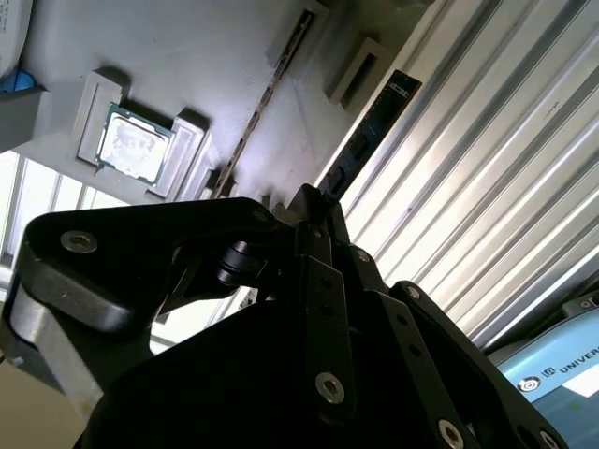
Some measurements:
Input: Tell me which of the spot at pixel column 380, row 198 and the spot at pixel column 96, row 30 sits nearer to the lens. Answer in a sentence.
Output: The spot at pixel column 96, row 30 is closer.
Input: How far off is the thin dark stick near column 374, row 126 from whoever took this picture? [cm] Answer in a sentence.
Output: The thin dark stick near column 374, row 126 sits about 13.5 cm away.
Input: The spot at pixel column 68, row 178 or the spot at pixel column 60, row 33, farther from camera? Answer in a sentence.
Output: The spot at pixel column 68, row 178 is the more distant one.
